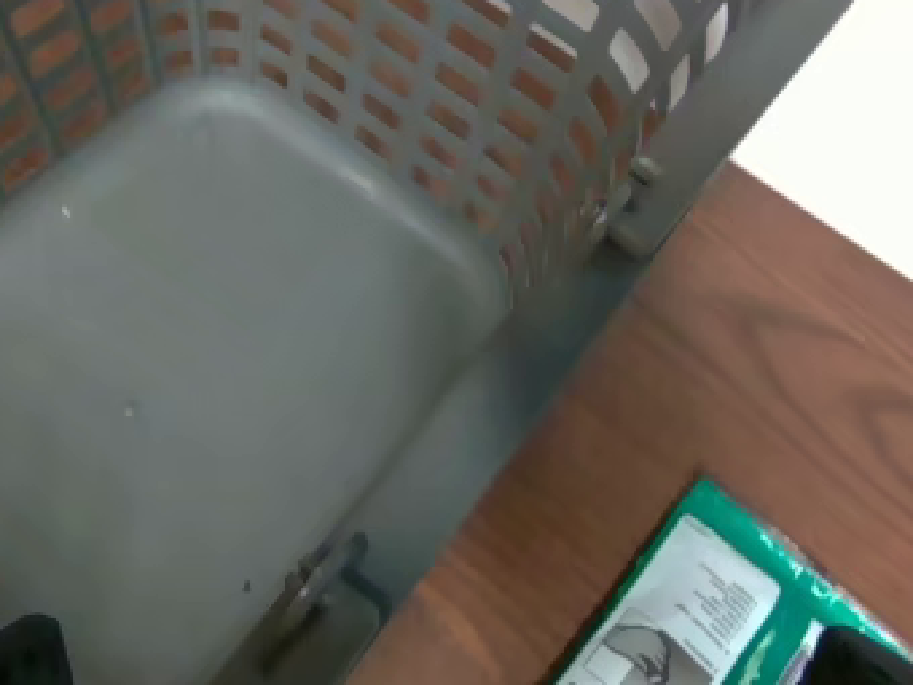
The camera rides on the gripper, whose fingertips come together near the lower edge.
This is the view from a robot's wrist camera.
Looking at the image, is the grey basket at <312, 124> situated on the gripper's left or right? Answer in JSON.
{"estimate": "left"}

Report the distance the grey basket at <312, 124> lies ahead of the fingertips along the gripper's heading. Answer in mm. Answer in JSON.
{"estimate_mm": 434}

